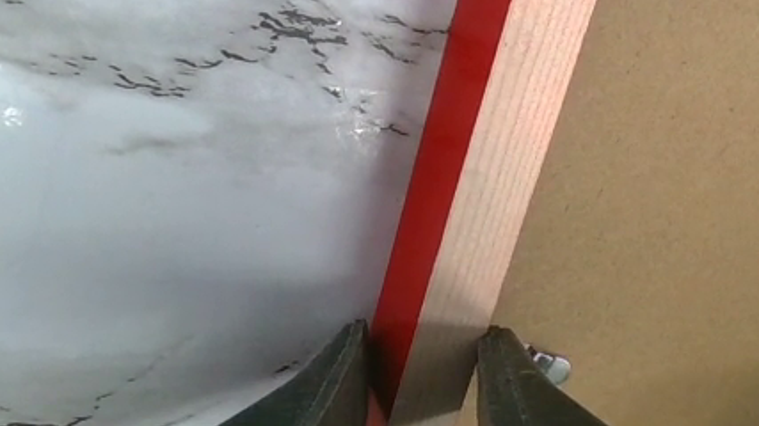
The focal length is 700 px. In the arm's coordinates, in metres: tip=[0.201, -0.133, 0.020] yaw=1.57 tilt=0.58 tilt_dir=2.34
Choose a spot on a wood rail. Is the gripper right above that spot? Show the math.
Wood rail: pixel (537, 87)
Going straight down, the gripper lands at: (430, 344)
Error right in the picture ≈ 0.019 m
Error up in the picture ≈ 0.055 m
Picture right, in the arm's axes = (cos(yaw), sin(yaw)) = (cos(1.57), sin(1.57)) = (0.001, 1.000)
Picture up, in the arm's axes = (-sin(yaw), cos(yaw)) = (-1.000, 0.001)
Move = error right × picture right + error up × picture up = 0.019 × (0.001, 1.000) + 0.055 × (-1.000, 0.001) = (-0.055, 0.019) m
Target = tip + move = (0.201, -0.133) + (-0.055, 0.019) = (0.146, -0.114) m
Length of the move = √((-0.055)² + 0.019²) = 0.058 m
Lined up (within 0.02 m)? 0.058 ≥ 0.02, so no
